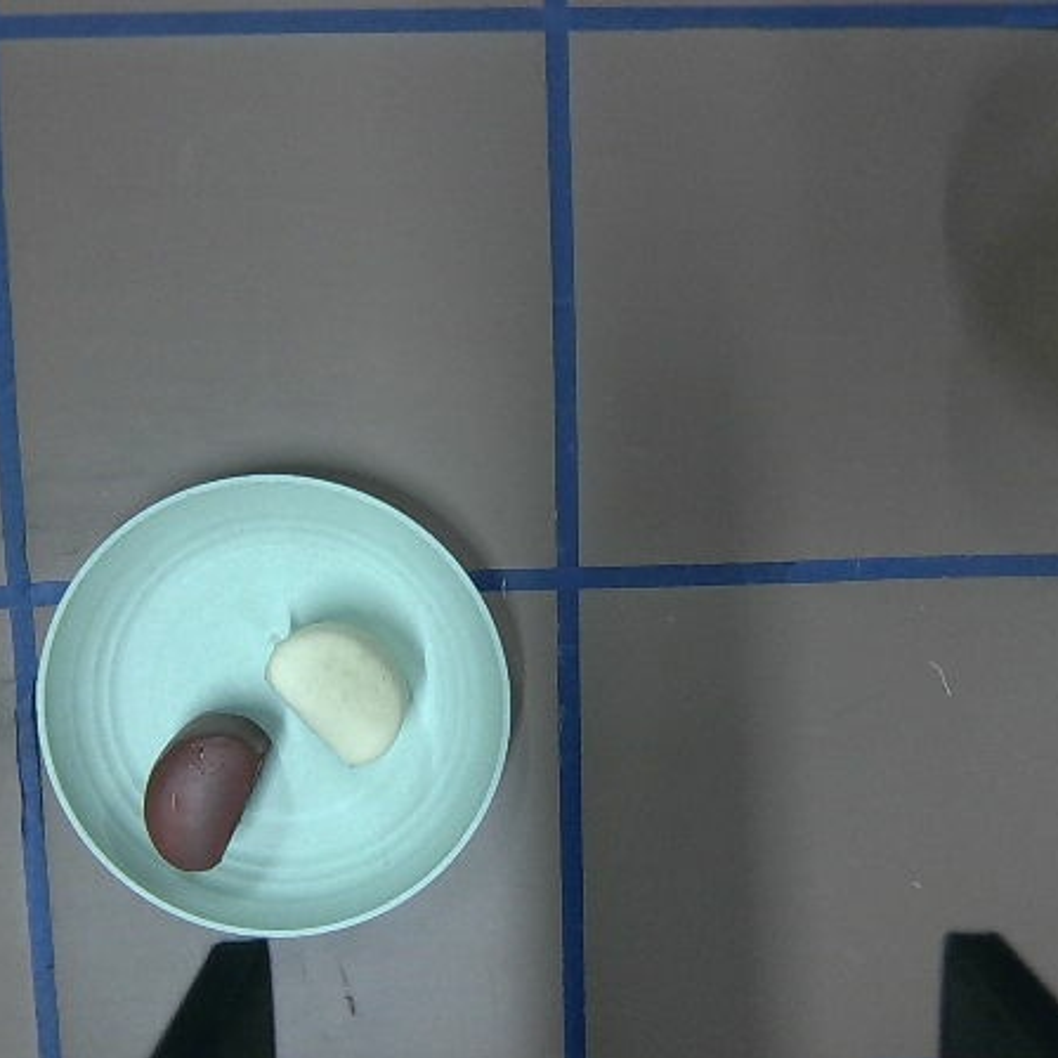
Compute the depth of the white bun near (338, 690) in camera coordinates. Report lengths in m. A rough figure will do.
0.45 meters.

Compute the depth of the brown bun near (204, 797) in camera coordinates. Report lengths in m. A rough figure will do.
0.45 meters.

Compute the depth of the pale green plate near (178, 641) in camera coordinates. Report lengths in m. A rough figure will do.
0.48 meters.

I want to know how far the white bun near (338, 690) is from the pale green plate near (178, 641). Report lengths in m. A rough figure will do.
0.09 meters.

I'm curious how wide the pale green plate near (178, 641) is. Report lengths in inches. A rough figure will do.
8 inches.

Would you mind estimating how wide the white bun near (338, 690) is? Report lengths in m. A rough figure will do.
0.04 meters.

